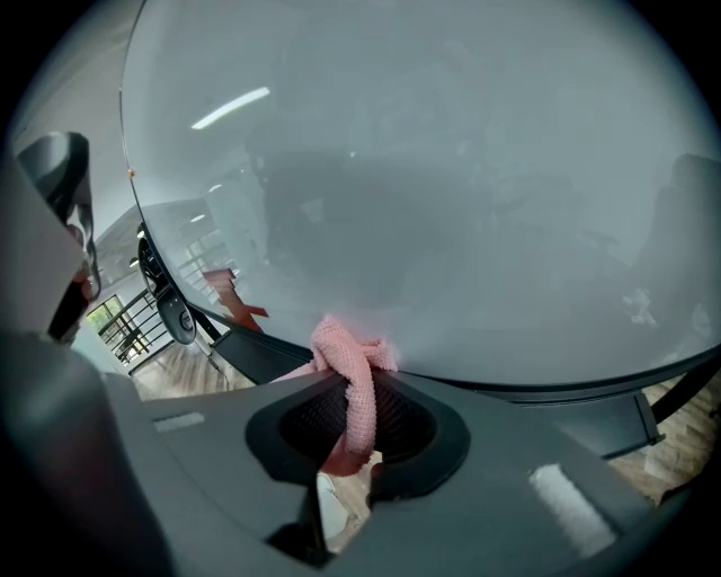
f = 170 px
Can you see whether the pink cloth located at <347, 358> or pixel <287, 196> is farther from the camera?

Measured from the camera, the farther of the pink cloth located at <347, 358> and pixel <287, 196> is the pink cloth located at <347, 358>.

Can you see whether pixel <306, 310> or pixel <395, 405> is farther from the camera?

Measured from the camera, the farther of pixel <306, 310> and pixel <395, 405> is pixel <306, 310>.

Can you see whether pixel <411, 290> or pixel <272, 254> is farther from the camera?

Measured from the camera, the farther of pixel <411, 290> and pixel <272, 254> is pixel <272, 254>.

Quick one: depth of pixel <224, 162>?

The camera depth at pixel <224, 162> is 7.4 centimeters.

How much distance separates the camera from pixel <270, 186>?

The estimated depth of pixel <270, 186> from the camera is 7.2 centimeters.

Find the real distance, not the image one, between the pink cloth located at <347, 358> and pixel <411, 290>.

The direct distance between the pink cloth located at <347, 358> and pixel <411, 290> works out to 5.8 centimeters.

